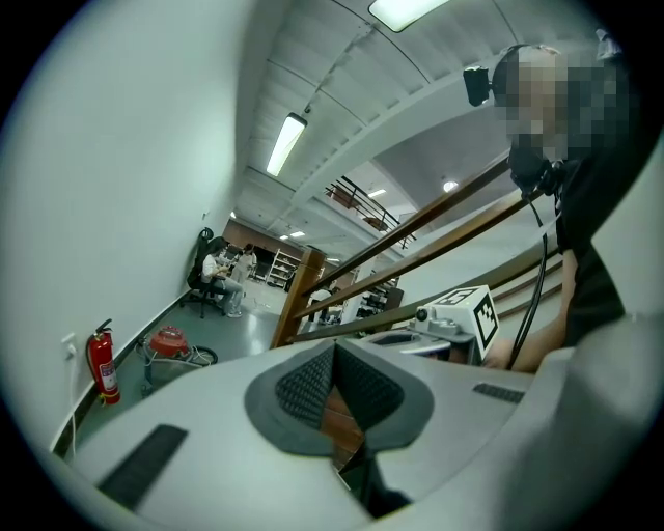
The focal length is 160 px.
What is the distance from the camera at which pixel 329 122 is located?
1.339m

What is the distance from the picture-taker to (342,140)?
153.9 cm

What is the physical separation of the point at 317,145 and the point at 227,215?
258.3 centimetres

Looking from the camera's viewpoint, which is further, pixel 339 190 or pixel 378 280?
pixel 339 190

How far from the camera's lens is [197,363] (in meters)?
0.947

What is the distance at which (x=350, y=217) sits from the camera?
3702mm

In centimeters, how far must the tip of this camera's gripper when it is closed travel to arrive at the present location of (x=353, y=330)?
67.9

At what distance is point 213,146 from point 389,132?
5.234 feet

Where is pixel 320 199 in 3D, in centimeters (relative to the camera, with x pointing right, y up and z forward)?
(-24.9, 144.4, 328.9)

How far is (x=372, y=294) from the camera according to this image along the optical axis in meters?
4.481

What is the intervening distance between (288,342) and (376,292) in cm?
370.3

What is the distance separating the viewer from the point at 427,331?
16.3 cm

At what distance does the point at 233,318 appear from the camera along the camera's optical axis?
2158mm

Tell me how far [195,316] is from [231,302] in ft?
2.015

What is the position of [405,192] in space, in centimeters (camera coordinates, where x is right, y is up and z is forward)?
(230.6, 228.4, 438.8)

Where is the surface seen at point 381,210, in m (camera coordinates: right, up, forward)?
(1.537, 1.706, 4.567)

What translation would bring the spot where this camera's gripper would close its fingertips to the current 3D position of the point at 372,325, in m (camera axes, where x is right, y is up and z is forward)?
(0.177, -0.215, 0.551)

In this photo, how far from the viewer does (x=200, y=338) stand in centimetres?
131.1

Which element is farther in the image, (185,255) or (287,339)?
(185,255)

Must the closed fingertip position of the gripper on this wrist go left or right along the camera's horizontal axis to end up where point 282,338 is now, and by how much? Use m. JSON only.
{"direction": "left", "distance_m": 0.436}

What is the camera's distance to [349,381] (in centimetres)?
8.7

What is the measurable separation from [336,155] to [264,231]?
5.055 metres

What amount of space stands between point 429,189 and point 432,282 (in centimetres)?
370.9

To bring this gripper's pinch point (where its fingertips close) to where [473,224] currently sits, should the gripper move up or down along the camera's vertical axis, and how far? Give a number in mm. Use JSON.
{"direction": "up", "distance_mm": 196}

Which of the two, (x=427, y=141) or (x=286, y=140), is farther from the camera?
(x=427, y=141)

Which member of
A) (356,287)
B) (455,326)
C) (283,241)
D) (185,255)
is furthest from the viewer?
(283,241)

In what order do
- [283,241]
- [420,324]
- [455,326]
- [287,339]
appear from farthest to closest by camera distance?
1. [283,241]
2. [287,339]
3. [420,324]
4. [455,326]
